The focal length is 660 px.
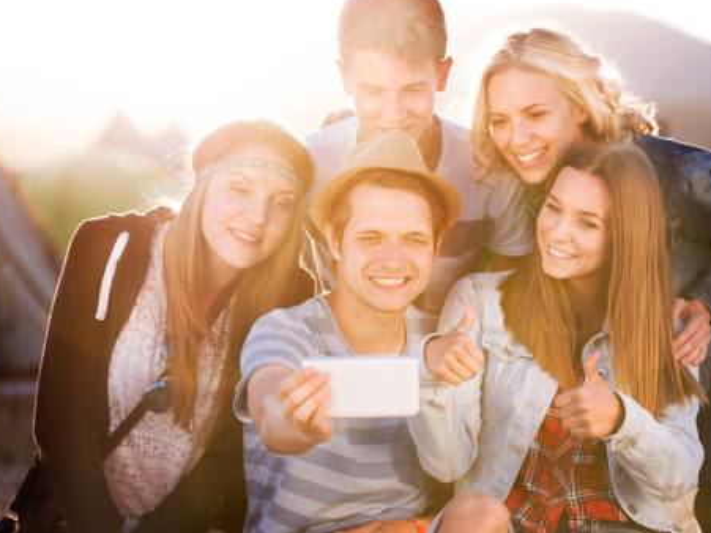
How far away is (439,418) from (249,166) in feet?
4.18

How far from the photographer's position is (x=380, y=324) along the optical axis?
8.26 ft

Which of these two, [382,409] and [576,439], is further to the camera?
[576,439]

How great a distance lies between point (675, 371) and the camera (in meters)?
2.59

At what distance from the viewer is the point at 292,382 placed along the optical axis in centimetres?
175

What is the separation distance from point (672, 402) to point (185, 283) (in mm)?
2033

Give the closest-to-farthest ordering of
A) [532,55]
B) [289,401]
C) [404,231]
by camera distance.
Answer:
[289,401] < [404,231] < [532,55]

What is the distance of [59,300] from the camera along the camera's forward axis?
2.73 meters

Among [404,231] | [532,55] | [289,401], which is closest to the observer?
[289,401]

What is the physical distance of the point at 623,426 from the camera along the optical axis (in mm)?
2197

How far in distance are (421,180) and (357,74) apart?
34.6 inches

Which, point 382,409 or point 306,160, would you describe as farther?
point 306,160

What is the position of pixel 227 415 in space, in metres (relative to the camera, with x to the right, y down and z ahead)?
(-0.55, 0.64, 2.91)

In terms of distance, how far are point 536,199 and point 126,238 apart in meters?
1.84

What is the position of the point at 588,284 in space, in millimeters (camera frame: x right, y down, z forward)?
(1011, 79, 2807)

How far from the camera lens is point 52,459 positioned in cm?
265

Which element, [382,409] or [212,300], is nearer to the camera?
[382,409]

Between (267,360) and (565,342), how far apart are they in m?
1.22

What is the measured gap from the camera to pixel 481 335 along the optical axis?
2.67 meters

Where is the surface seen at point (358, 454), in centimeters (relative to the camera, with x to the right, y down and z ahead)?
(1, 71, 250)

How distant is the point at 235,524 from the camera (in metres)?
3.21

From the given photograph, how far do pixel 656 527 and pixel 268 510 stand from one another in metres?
1.46

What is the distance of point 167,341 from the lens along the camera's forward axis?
9.10 feet
